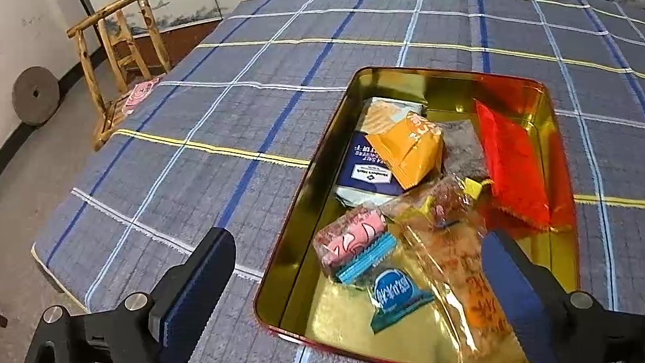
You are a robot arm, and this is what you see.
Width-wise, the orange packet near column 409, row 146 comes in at 4.6 centimeters.
